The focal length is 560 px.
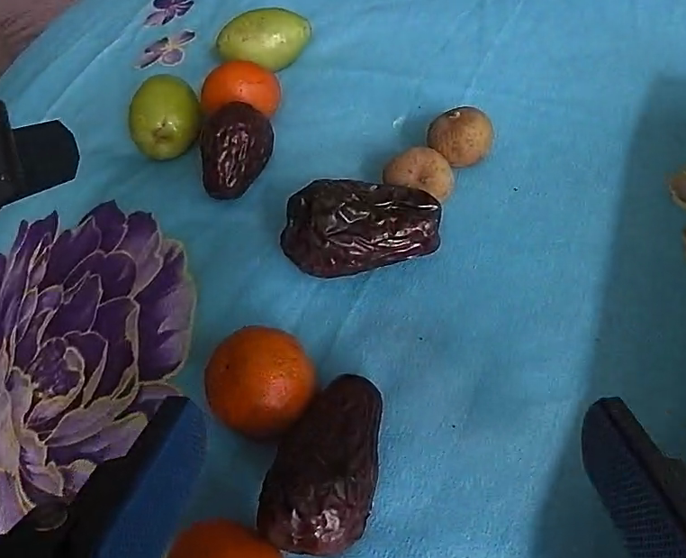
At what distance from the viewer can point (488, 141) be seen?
206mm

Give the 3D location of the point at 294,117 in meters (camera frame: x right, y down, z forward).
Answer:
(-0.024, -0.079, 0.262)

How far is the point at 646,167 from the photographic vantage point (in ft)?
0.631

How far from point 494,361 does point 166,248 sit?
145mm

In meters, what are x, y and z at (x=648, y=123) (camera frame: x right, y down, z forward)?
(0.130, -0.066, 0.203)

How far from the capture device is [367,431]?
153 mm

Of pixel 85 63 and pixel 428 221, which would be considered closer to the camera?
pixel 428 221

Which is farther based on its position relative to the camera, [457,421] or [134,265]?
[134,265]

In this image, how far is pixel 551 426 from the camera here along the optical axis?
151 millimetres

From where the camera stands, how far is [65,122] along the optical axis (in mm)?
321

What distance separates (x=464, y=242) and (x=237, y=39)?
0.174 m

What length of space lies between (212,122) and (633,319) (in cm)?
18.8

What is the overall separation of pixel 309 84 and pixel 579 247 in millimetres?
164

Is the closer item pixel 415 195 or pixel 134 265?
pixel 415 195

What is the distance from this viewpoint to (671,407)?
142mm

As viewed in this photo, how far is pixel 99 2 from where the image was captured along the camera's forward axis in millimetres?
420

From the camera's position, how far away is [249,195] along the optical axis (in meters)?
0.240
